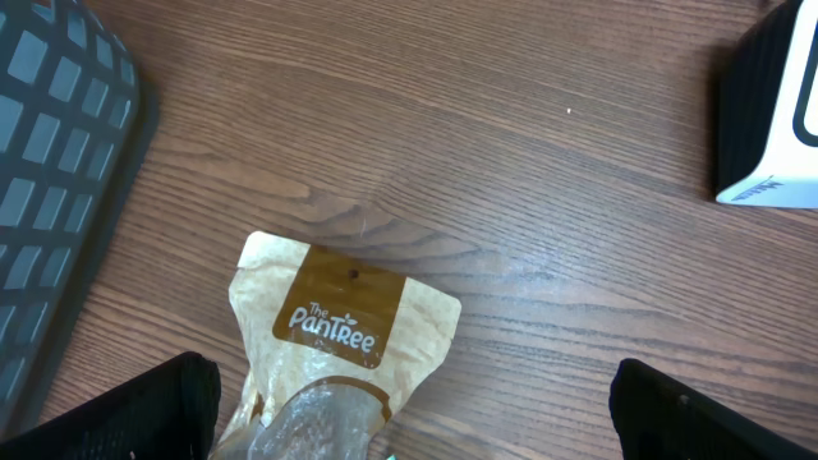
> If this image were split down the middle into two tiles, which tile would lack the part of the grey basket at (69, 78), left or right?
right
> Would turning the camera to the left make the grey basket at (69, 78) drift toward the edge of the frame?
no
